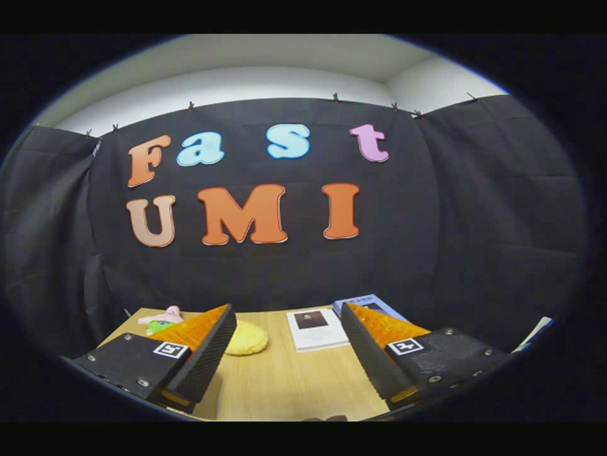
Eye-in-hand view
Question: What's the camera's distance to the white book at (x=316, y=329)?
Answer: approximately 68.9 cm

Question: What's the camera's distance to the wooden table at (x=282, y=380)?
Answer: approximately 42.2 cm

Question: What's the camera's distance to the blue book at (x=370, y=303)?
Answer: approximately 83.0 cm

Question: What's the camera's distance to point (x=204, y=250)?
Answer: approximately 84.2 cm

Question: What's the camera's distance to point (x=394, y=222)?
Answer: approximately 99.5 cm

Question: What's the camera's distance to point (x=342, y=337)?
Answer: approximately 61.3 cm

